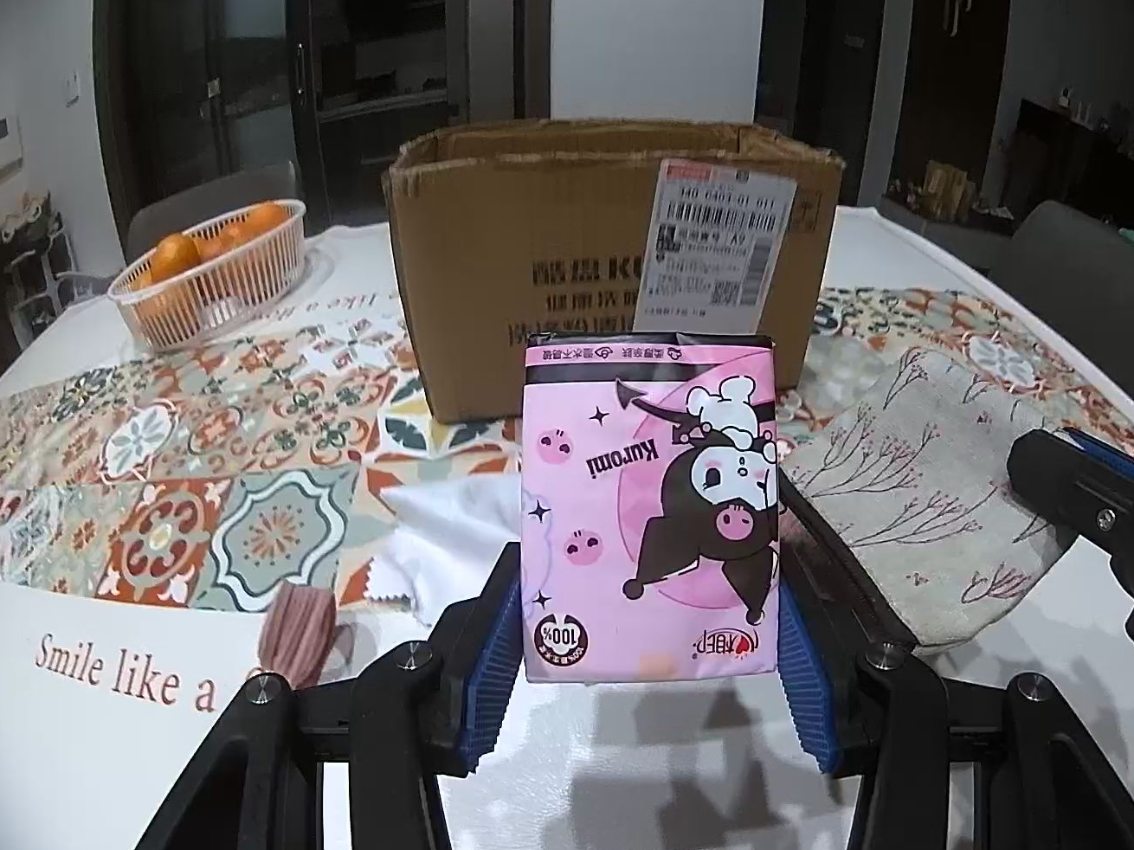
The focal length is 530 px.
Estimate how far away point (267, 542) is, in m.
0.220
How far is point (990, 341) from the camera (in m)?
0.426
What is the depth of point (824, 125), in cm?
284.1
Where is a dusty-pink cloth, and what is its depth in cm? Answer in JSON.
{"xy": [294, 627], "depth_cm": 15.2}
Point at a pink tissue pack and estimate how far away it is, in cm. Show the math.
Pixel: (648, 507)
Opposite edges: (647, 335), (651, 681)
Span in the image = sqrt((651 - 647)**2 + (681 - 335)**2) = 346 px
True span ~ 6.7 cm
Distance from the camera = focal length * true span / span in the image = 530 * 6.7 / 346 = 10.3 cm
